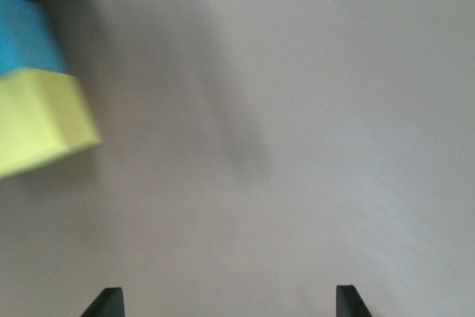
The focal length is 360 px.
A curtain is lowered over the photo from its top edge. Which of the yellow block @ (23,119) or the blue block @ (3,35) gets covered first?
the blue block

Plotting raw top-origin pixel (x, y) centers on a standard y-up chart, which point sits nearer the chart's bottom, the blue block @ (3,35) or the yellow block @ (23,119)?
the blue block

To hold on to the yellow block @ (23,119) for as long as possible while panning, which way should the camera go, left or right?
left

